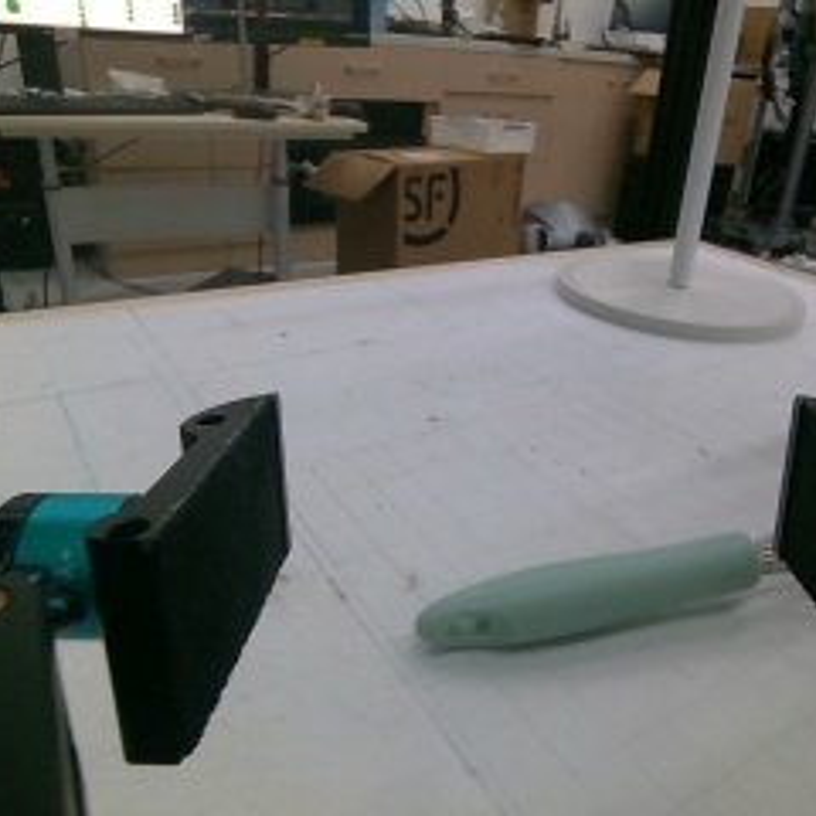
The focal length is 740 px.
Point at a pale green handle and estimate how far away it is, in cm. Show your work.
Position in the image: (559, 600)
Edge pixels: (416, 628), (759, 559)
Apparent size = √((759 − 416)² + (628 − 559)²) = 350 px
Physical size ≈ 12.6 cm
Distance from the camera = focal length × physical size ÷ apparent size = 740 × 12.6 ÷ 350 = 26.6 cm
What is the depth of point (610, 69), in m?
3.15
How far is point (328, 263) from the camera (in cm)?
254.9
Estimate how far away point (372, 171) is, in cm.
191.4
